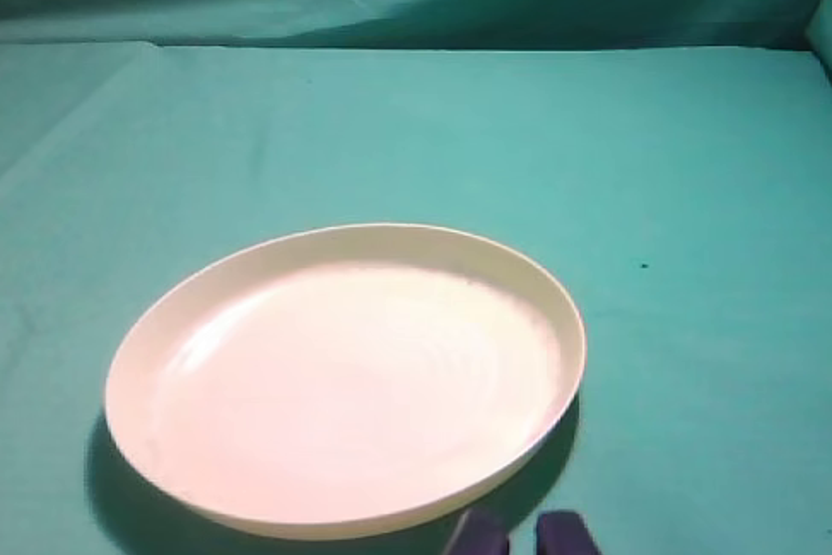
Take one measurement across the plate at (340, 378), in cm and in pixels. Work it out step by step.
Actual span ≈ 17.9 cm
Edges: (107, 422), (585, 342)
Span in pixels = √((585 - 107)² + (422 - 342)²) = 485 px
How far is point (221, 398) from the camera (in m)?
0.338
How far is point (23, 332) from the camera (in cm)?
37.8
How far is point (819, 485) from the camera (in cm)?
30.5
